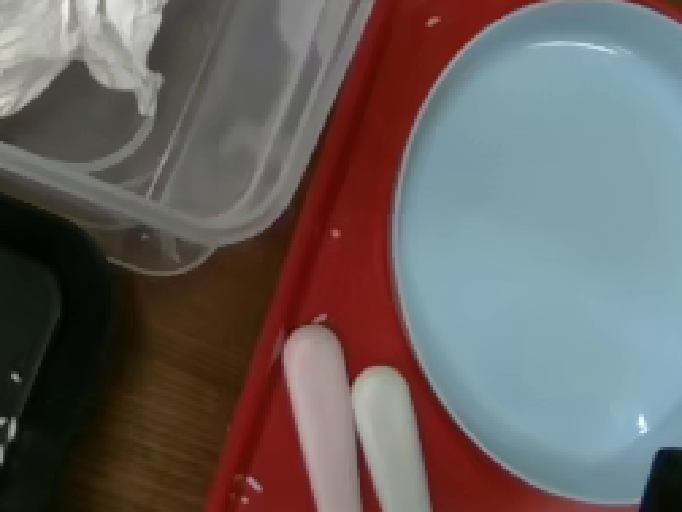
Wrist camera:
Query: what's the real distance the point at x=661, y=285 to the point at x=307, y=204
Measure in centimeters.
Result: 15.6 cm
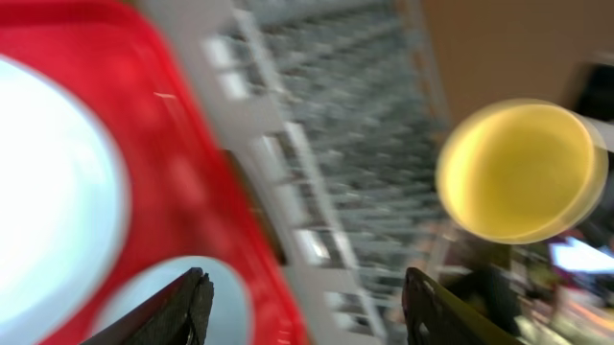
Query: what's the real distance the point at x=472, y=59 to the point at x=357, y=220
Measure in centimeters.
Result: 47.6 cm
